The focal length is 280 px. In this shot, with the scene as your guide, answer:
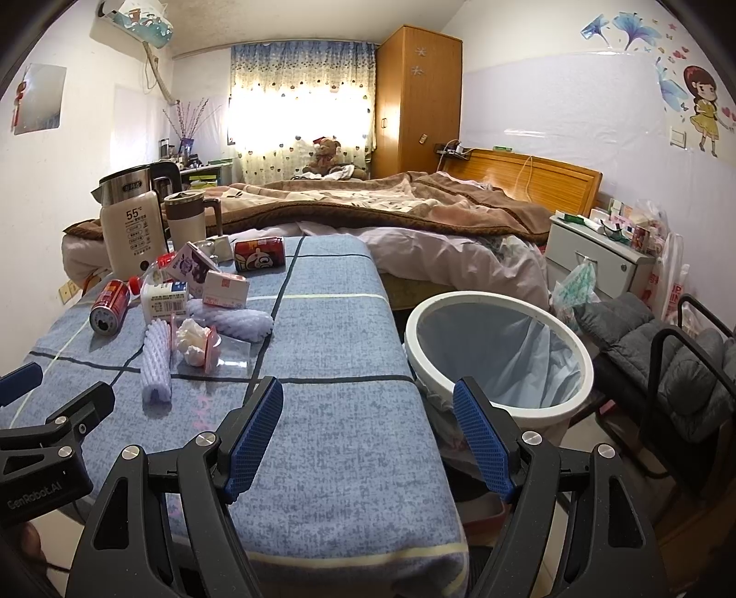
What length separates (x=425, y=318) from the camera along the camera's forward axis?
1.180ft

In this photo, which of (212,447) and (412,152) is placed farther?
(412,152)

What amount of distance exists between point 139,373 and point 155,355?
0.157 ft

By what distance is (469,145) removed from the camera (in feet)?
6.28

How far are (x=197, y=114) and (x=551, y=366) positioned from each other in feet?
10.52

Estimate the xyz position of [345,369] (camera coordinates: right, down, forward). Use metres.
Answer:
(-0.019, 0.055, 0.257)

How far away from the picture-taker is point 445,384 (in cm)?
24.0

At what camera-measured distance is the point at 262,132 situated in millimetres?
2266

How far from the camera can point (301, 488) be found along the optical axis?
15.4cm

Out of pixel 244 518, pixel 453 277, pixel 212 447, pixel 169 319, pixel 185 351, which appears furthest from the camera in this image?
pixel 453 277

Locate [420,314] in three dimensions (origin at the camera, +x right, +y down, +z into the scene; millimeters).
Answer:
(66, 6, 344)

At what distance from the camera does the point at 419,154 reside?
2043 mm

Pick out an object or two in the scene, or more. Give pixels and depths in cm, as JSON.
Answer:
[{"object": "pale blue bag", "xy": [502, 350], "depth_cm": 39.5}, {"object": "blue-grey checked cloth-covered counter", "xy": [341, 322], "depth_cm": 32.5}]

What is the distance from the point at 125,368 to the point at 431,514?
0.32 m

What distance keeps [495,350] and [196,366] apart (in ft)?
1.31

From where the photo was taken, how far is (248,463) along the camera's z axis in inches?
2.90

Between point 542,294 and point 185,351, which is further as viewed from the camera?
point 542,294

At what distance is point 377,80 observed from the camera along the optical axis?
2151 mm
